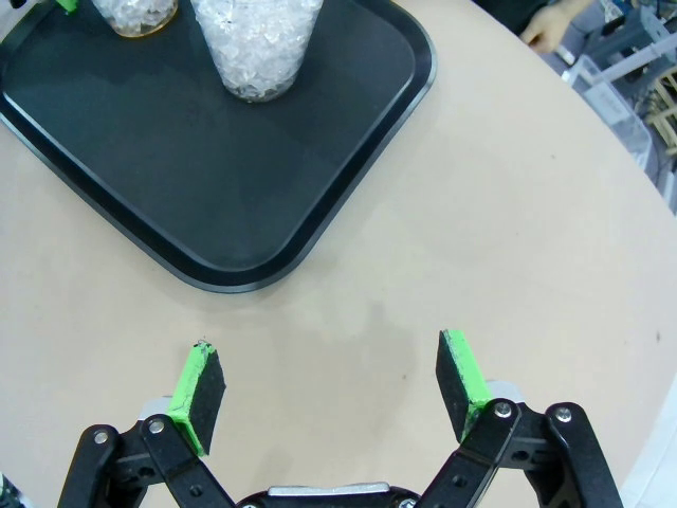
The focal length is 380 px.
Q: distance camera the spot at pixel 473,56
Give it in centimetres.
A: 28.4 cm
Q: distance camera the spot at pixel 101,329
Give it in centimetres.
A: 22.4 cm
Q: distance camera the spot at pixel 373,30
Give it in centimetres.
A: 26.6 cm
